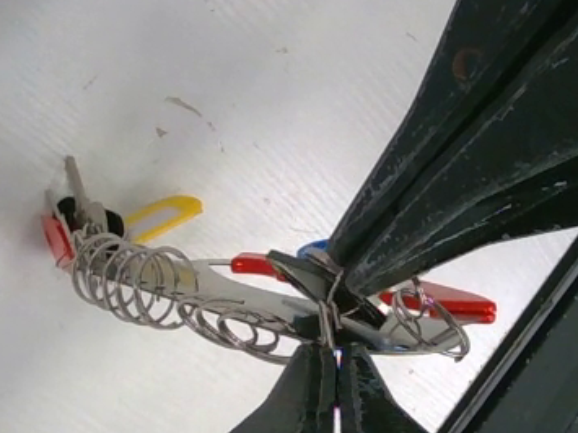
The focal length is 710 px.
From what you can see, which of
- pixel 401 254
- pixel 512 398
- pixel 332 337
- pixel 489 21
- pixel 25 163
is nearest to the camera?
pixel 489 21

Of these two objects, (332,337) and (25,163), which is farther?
(25,163)

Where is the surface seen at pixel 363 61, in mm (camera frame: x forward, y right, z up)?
(370, 39, 80)

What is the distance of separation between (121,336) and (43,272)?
46 mm

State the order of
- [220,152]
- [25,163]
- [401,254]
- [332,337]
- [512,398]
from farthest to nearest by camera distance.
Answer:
[512,398], [220,152], [25,163], [332,337], [401,254]

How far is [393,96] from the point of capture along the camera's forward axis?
378mm

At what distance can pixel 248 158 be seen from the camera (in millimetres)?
352

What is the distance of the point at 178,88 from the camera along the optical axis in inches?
13.22

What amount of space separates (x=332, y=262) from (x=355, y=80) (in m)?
0.238

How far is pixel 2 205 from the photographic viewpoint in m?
0.312

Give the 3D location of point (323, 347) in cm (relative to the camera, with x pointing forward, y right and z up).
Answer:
(13.7, 0.7, -2.6)

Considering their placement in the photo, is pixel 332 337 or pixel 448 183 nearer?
pixel 448 183

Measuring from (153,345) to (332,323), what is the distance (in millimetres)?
209

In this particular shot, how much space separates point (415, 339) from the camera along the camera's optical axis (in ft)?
0.537

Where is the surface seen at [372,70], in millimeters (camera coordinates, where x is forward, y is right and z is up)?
(373, 44, 75)

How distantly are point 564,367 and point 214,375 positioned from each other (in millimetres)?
238

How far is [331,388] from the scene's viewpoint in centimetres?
11.2

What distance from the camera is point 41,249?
1.048 ft

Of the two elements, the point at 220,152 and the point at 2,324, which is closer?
the point at 2,324

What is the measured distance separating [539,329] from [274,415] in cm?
37.9

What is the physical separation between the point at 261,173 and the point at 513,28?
25.9 cm

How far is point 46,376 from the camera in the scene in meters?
0.324

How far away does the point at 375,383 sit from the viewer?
0.114 m
